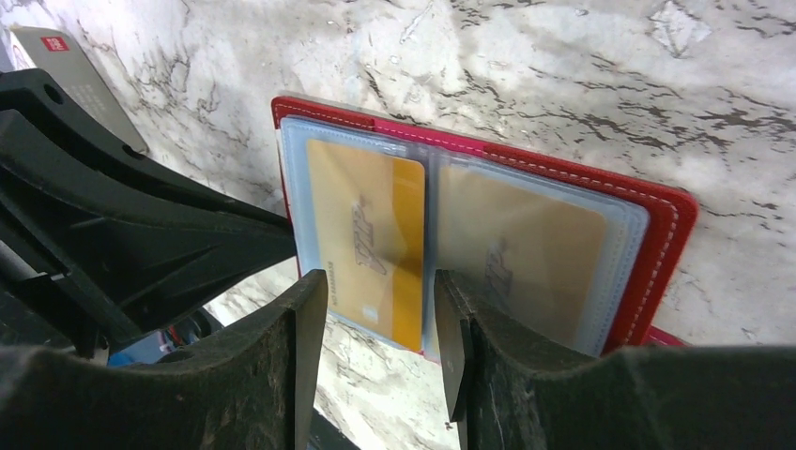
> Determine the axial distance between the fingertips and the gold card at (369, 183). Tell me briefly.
Roughly 3.0cm.
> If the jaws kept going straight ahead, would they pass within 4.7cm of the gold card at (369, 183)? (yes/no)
yes
